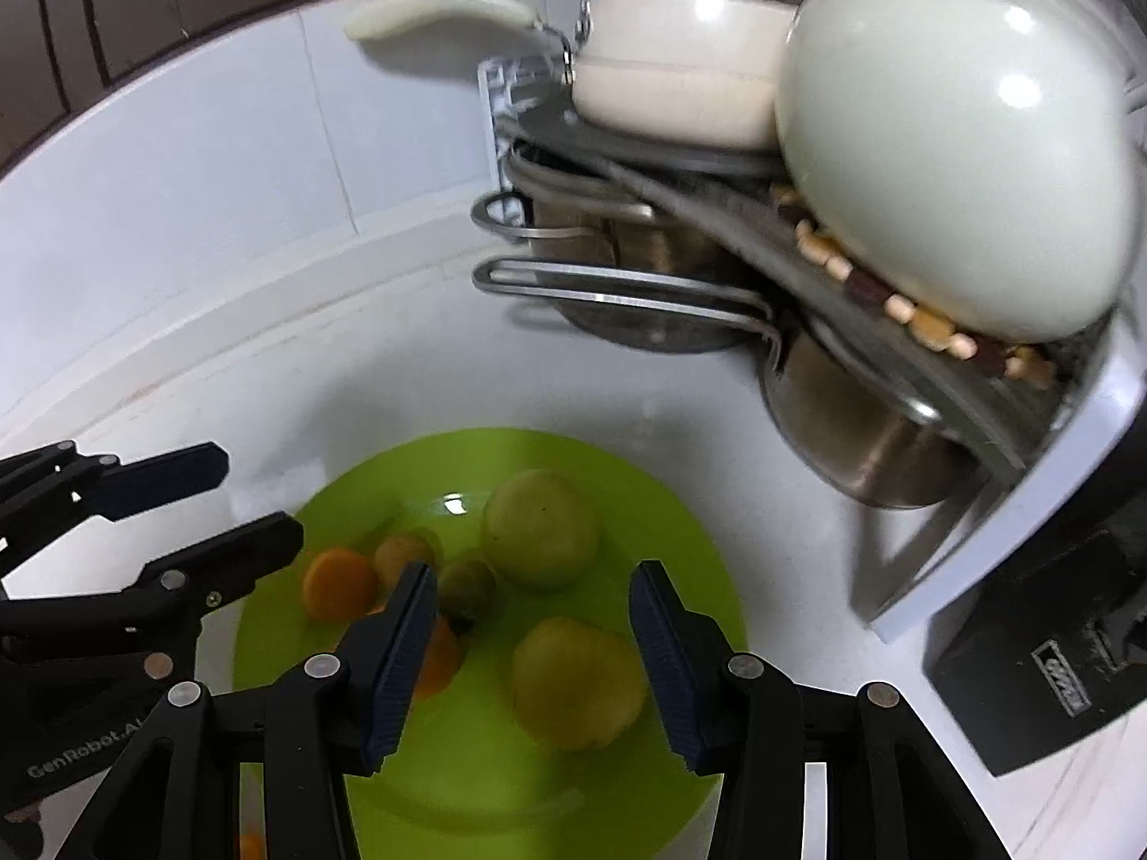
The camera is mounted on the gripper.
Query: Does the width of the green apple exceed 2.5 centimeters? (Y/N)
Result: Y
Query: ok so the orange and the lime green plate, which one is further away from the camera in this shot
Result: the orange
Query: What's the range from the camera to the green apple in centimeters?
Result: 18.7 centimeters
